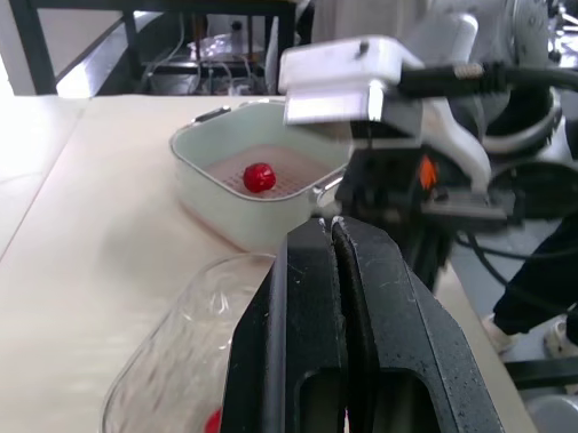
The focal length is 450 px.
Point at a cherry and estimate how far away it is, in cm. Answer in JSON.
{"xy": [260, 178], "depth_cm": 42.9}
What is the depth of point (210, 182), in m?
0.364
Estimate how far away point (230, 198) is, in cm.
35.5
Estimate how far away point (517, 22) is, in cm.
21.6
